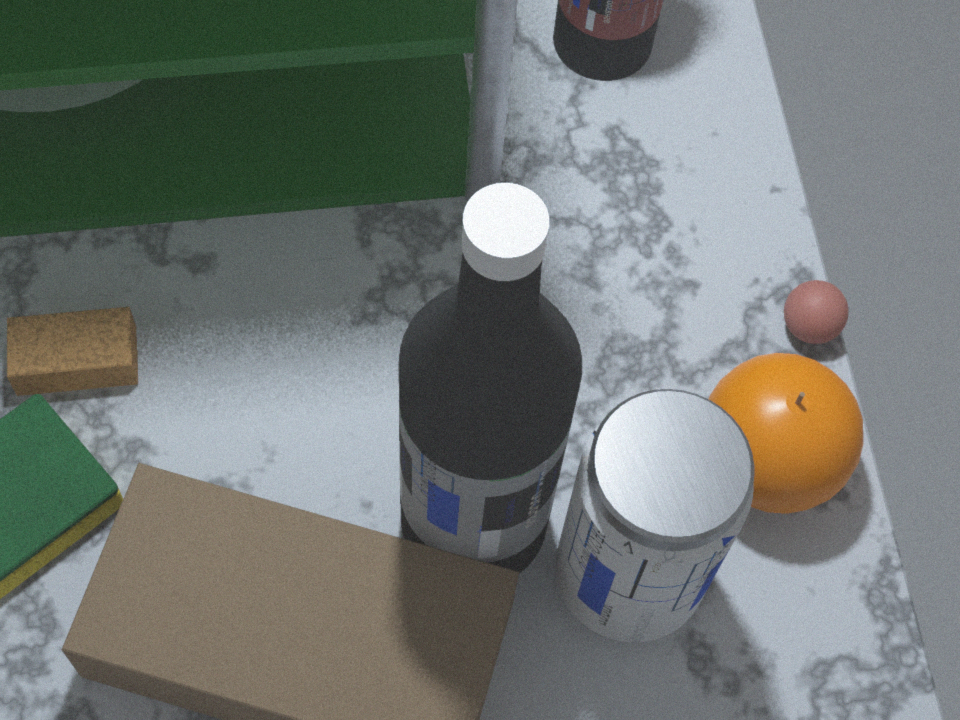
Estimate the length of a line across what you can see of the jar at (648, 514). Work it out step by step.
Real size ≈ 7.4 cm
Endpoints: (571, 494), (735, 537)
Size in the image = √((735 − 571)² + (537 − 494)²) = 170 px
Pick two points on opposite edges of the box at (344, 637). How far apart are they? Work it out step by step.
Real size ≈ 19.3 cm
Endpoints: (96, 566), (490, 680)
Size in the image = √((490 − 96)² + (680 − 566)²) = 410 px
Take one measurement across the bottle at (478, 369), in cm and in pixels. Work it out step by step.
Real size ≈ 7.5 cm
Endpoints: (399, 351), (578, 392)
Size in the image = √((578 − 399)² + (392 − 351)²) = 184 px
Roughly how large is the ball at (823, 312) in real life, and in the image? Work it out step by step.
Real size ≈ 3.4 cm
Endpoints: (784, 312), (848, 312)
Size in the image = 848 − 784 = 64 px
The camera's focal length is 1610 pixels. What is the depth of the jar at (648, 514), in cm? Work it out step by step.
Distance from the camera = focal length × real size / size in the image = 1610 × 7.4 / 170 = 70.1 cm
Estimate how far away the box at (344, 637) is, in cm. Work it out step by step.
Distance from the camera = focal length × real size / size in the image = 1610 × 19.3 / 410 = 75.8 cm
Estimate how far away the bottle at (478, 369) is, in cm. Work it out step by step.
Distance from the camera = focal length × real size / size in the image = 1610 × 7.5 / 184 = 65.6 cm
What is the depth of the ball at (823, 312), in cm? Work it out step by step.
Distance from the camera = focal length × real size / size in the image = 1610 × 3.4 / 64 = 85.5 cm
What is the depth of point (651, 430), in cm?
69.1
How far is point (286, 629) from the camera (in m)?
0.748
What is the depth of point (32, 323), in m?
0.839
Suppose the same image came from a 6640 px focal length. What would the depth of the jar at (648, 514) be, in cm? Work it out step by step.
Distance from the camera = focal length × real size / size in the image = 6640 × 7.4 / 170 = 289.0 cm
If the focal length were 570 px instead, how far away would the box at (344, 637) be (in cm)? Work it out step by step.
Distance from the camera = focal length × real size / size in the image = 570 × 19.3 / 410 = 26.8 cm
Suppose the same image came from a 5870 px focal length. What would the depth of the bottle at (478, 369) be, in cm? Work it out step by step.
Distance from the camera = focal length × real size / size in the image = 5870 × 7.5 / 184 = 239.3 cm
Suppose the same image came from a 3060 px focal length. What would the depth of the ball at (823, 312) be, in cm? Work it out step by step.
Distance from the camera = focal length × real size / size in the image = 3060 × 3.4 / 64 = 162.6 cm
